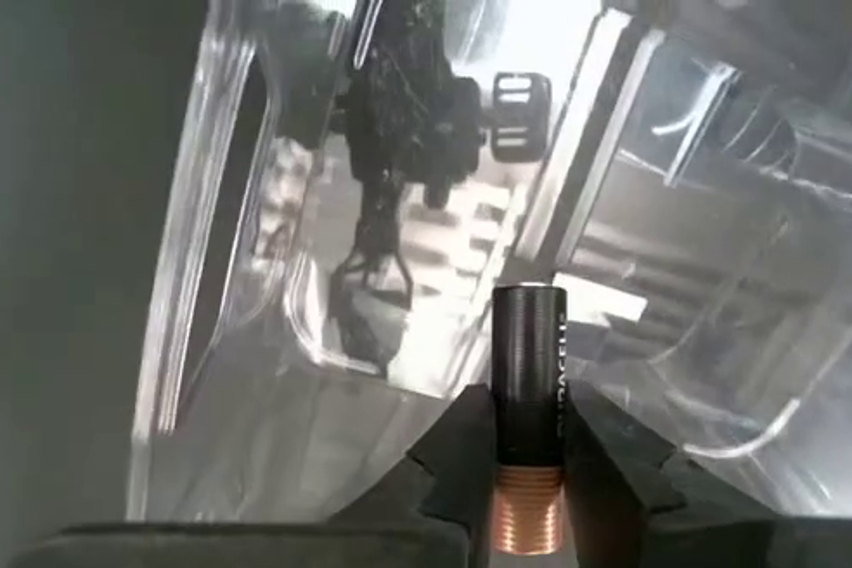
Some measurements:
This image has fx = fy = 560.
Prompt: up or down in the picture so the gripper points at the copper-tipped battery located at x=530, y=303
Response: up

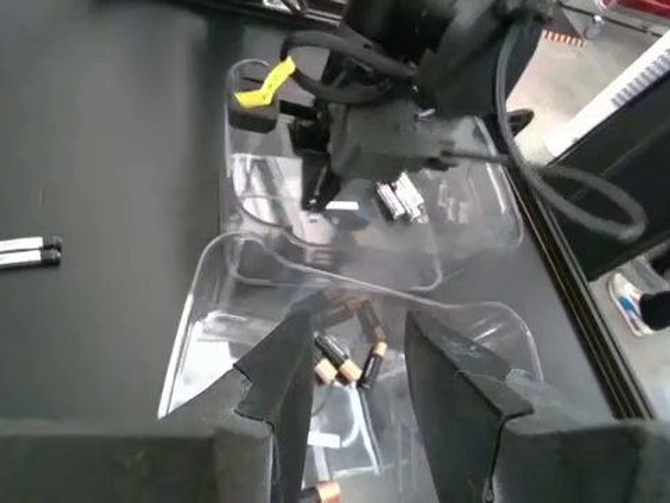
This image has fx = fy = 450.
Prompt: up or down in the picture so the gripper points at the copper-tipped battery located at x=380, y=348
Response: down

